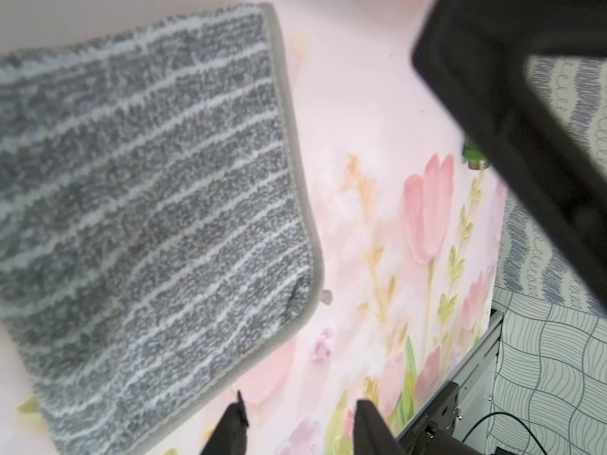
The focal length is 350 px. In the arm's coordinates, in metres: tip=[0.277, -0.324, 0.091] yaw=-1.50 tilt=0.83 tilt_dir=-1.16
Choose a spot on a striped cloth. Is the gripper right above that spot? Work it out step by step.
Striped cloth: pixel (105, 159)
Where the gripper would land: (176, 326)
Gap right in the image ~ -0.023 m
Gap up in the image ~ 0.064 m
Image right, in the arm's axes = (cos(yaw), sin(yaw)) = (cos(-1.50), sin(-1.50)) = (0.071, -0.997)
Image up, in the arm's axes = (-sin(yaw), cos(yaw)) = (0.997, 0.071)
Move = gap right * image right + gap up * image up = -0.023 * (0.071, -0.997) + 0.064 * (0.997, 0.071) = (0.062, 0.027) m
New position = tip + move = (0.277, -0.324) + (0.062, 0.027) = (0.339, -0.297) m
Distance to move = sqrt(0.062**2 + 0.027**2) = 0.068 m
Lined up (within 0.02 m)? 0.068 >= 0.02, so no
